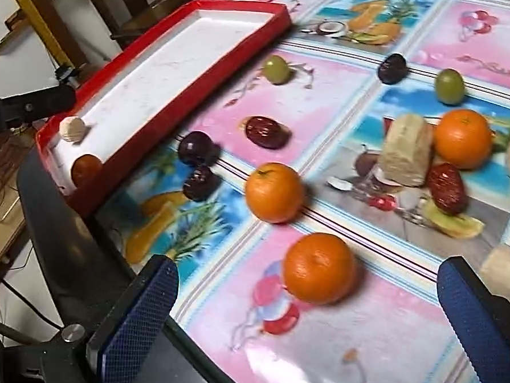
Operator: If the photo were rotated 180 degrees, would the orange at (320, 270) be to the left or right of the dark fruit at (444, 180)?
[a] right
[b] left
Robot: [a] right
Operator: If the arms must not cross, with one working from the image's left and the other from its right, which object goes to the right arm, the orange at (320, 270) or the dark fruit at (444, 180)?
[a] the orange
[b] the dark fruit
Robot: [b] the dark fruit
